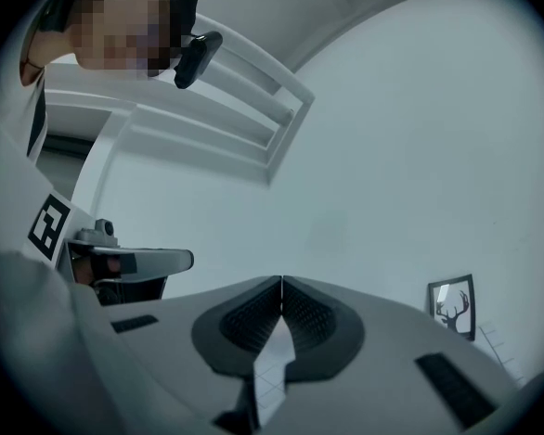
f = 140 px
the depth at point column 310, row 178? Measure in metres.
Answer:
0.664 m
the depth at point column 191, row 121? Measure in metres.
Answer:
0.752 m
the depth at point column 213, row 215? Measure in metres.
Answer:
0.694 m
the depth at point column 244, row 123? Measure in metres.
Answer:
0.902 m
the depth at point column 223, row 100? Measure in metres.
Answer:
0.799 m
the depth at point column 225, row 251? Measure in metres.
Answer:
0.673 m
